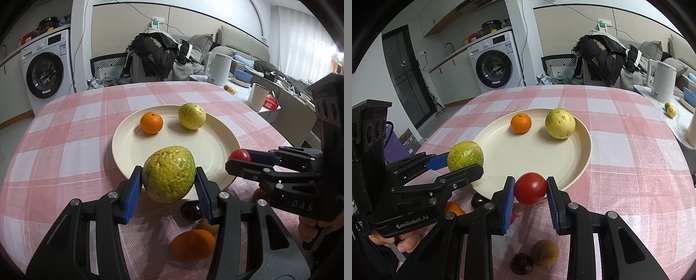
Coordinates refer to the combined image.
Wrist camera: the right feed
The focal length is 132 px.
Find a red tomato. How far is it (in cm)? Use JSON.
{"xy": [530, 188], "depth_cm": 10.8}
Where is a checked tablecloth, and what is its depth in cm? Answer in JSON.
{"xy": [631, 172], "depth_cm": 14.6}
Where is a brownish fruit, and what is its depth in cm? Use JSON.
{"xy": [545, 252], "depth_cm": 8.9}
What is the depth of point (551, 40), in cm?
131.5
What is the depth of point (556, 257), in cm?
8.7
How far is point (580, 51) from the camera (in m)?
0.791
